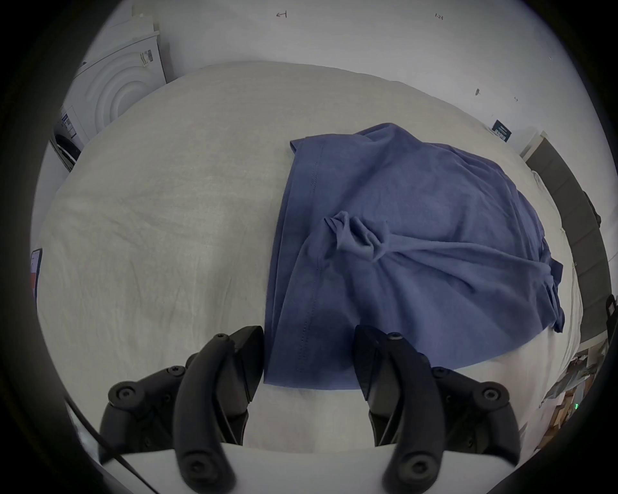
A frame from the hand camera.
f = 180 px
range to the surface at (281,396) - 95 millimeters
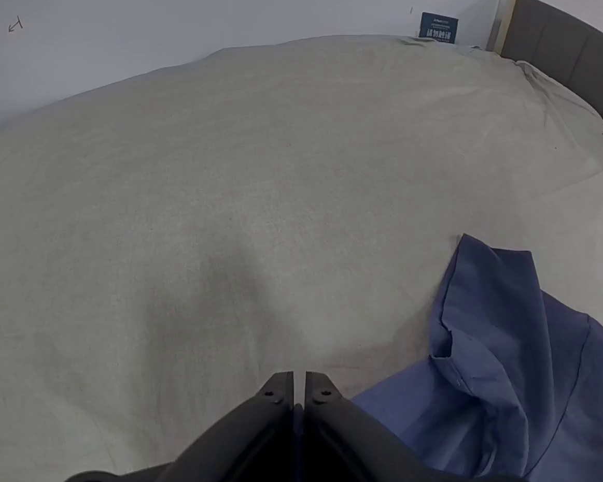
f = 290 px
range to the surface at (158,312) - 214 millimeters
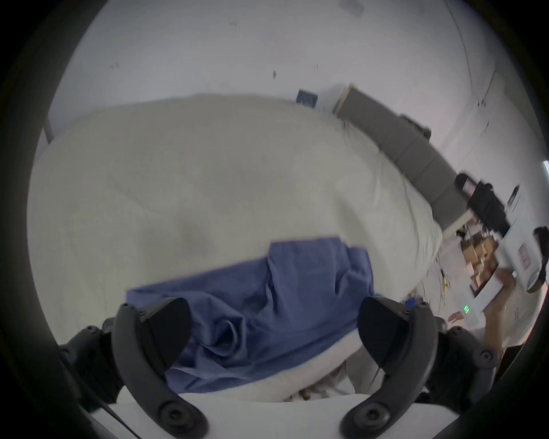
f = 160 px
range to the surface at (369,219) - 483 millimeters
